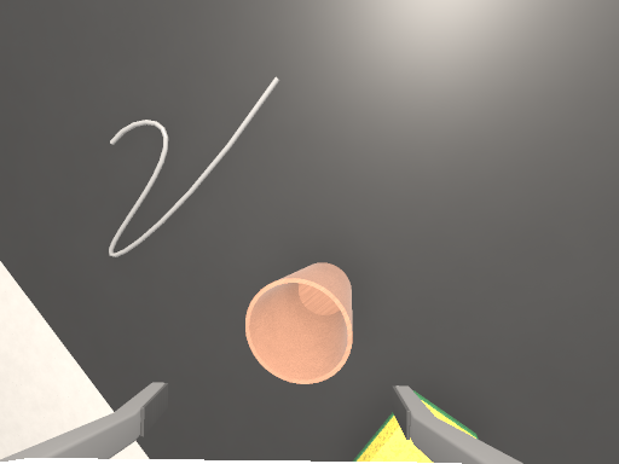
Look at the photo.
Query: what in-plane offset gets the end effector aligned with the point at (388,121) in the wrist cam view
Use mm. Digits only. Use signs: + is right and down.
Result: [+77, -161]
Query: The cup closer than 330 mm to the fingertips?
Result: yep
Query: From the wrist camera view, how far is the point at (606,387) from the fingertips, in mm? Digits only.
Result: 280
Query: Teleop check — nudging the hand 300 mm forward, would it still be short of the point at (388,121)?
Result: nope
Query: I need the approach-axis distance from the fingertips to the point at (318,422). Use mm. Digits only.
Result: 193
